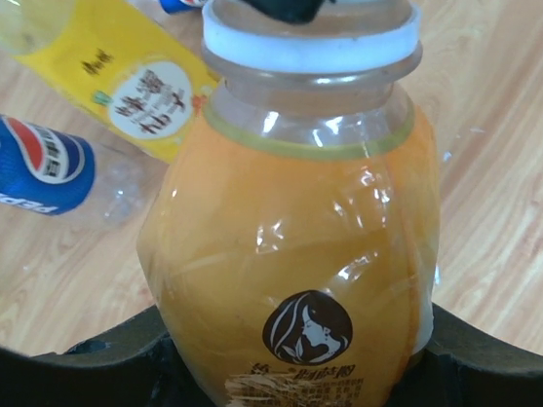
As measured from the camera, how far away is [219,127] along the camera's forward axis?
0.210ft

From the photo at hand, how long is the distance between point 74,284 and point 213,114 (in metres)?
0.349

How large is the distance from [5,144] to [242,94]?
220mm

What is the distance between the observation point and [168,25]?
0.386 m

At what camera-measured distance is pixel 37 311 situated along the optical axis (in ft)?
1.227

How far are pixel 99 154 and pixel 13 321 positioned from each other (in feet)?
0.623

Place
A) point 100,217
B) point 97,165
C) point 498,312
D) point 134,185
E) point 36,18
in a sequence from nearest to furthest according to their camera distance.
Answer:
point 36,18, point 498,312, point 97,165, point 100,217, point 134,185

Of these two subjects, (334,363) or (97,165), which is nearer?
(334,363)

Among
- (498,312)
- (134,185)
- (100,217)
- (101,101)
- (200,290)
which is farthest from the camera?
(134,185)

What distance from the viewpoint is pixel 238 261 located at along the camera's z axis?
58mm

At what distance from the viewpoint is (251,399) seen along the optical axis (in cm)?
7.2

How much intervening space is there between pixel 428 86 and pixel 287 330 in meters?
0.279

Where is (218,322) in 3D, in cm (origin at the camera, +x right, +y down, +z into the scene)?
(-0.8, 1.7, 6.1)

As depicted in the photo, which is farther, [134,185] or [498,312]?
[134,185]

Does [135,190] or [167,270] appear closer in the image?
[167,270]

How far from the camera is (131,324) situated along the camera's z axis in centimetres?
8.8

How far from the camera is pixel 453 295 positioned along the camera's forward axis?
0.861ft

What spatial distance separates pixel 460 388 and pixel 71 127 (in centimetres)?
41.4

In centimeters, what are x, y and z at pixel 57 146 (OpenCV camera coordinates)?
(-13.1, -3.5, 26.8)

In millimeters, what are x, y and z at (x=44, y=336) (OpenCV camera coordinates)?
(-193, 113, 367)

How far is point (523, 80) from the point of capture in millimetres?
274

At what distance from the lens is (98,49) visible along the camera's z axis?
0.658 feet

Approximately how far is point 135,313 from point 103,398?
12.17 inches
